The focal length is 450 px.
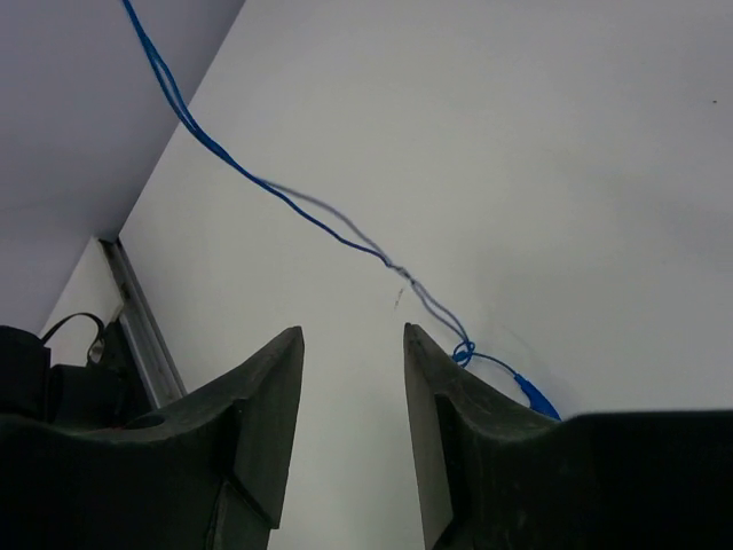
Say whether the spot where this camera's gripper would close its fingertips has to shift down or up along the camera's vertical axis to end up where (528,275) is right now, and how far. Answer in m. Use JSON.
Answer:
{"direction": "up", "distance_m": 0.021}

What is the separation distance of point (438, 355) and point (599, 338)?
0.12 meters

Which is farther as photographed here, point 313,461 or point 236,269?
point 236,269

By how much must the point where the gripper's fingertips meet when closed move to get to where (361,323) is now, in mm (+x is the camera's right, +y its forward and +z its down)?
(1, 132, 9)

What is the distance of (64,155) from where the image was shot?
0.56 meters

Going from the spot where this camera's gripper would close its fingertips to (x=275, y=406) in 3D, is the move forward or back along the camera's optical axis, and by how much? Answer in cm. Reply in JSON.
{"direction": "back", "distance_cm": 4.8}

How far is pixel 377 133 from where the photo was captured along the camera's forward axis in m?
0.32

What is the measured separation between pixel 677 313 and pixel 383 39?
0.28 meters

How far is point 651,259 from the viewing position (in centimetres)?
18.8

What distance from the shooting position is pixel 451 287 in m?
0.25

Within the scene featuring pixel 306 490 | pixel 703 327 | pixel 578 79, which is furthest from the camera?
pixel 306 490

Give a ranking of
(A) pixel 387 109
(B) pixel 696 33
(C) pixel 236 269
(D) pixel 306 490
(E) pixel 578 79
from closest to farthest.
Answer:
1. (B) pixel 696 33
2. (E) pixel 578 79
3. (D) pixel 306 490
4. (A) pixel 387 109
5. (C) pixel 236 269

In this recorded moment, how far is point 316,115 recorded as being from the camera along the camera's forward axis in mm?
373

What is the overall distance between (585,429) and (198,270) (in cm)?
43.4

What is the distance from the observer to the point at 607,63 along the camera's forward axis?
0.22 m

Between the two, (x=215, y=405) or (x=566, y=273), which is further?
(x=566, y=273)

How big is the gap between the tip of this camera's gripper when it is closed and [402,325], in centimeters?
11.5

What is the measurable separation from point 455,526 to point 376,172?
0.873 feet

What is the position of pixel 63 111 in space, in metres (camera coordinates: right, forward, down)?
(-0.367, 0.539, -0.201)

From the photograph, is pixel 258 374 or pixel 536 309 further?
pixel 536 309

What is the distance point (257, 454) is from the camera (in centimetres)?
8.5

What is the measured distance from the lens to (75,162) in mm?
571

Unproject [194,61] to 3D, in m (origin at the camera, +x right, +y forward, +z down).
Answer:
(-0.220, 0.566, -0.274)

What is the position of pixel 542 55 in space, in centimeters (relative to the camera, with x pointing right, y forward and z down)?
(9.6, 24.9, -12.4)

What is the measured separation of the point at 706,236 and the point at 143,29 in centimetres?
60.2

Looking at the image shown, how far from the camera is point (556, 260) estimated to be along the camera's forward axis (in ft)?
0.70

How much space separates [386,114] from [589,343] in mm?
207
